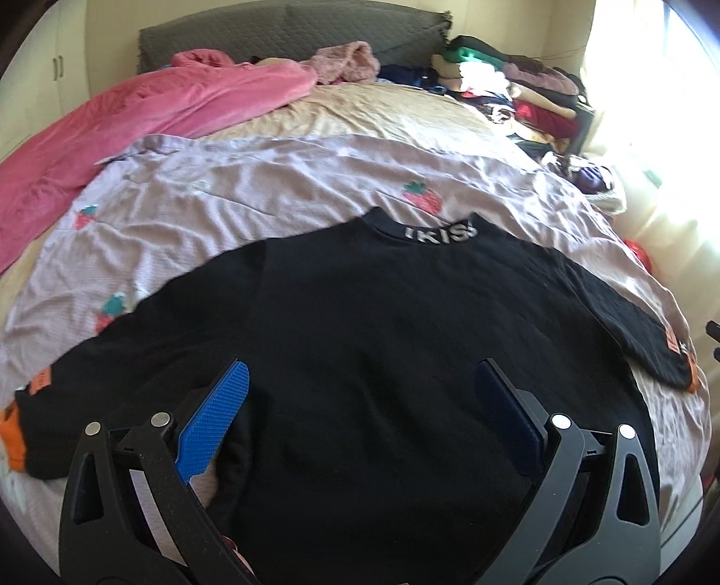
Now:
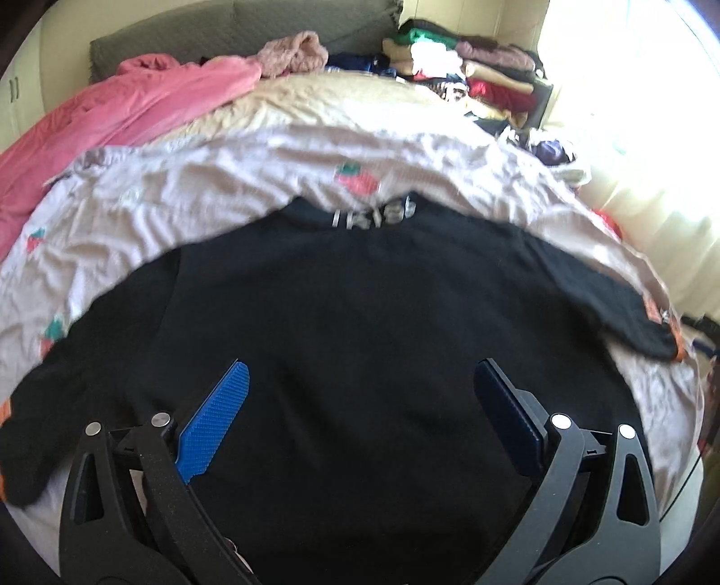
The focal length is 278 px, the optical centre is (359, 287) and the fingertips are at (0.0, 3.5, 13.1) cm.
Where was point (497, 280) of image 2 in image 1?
[541, 302]
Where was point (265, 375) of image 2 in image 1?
[350, 367]
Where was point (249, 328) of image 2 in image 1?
[335, 325]
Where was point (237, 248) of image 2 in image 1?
[320, 250]
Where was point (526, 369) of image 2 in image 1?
[561, 384]
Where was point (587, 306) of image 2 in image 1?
[616, 332]
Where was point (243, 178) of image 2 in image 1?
[319, 184]
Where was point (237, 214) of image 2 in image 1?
[316, 218]
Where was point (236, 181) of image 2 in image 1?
[312, 186]
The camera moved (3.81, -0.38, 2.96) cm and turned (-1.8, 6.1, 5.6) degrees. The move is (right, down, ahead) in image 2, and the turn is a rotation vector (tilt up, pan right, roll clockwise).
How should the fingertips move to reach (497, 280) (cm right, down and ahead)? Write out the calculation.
In image 1: (541, 302)
Lens distortion: too large to triangulate
Depth ≈ 24.3 cm
Right of the camera ≈ 13.1 cm
Down from the camera ≈ -0.6 cm
From the fingertips = (right, down, depth) - fingertips = (13.1, -0.6, 24.3) - (0.0, 3.5, 13.1) = (13.1, -4.1, 11.2) cm
Would closing now pinch that exact spot? no
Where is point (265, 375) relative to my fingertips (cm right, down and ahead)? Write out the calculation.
In image 1: (350, 367)
Lens distortion: too large to triangulate
Depth ≈ 16.2 cm
Right of the camera ≈ -6.0 cm
Down from the camera ≈ 5.6 cm
From the fingertips = (right, down, depth) - fingertips = (-6.0, 5.6, 16.2) - (0.0, 3.5, 13.1) = (-6.0, 2.1, 3.1) cm
Would closing now pinch that exact spot? no
